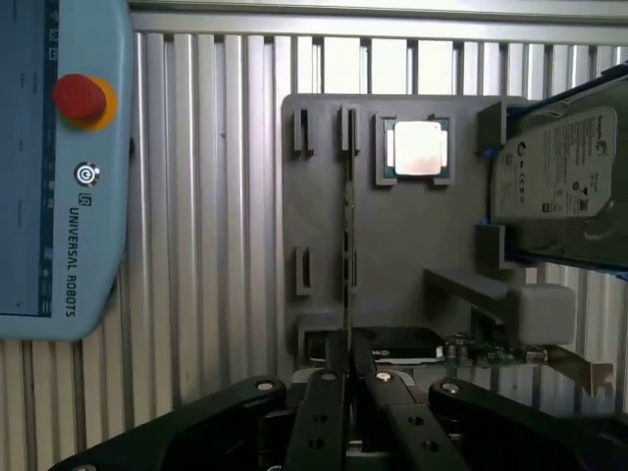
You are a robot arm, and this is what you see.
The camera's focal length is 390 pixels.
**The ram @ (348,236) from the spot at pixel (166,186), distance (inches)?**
around 6.1 inches

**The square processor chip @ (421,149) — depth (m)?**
around 0.304 meters

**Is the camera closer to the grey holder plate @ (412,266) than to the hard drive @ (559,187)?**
nope

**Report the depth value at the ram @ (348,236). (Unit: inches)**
around 12.2 inches

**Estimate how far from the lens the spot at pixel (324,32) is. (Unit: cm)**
around 31.7 centimeters

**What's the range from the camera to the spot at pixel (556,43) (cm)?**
around 33.0 centimeters

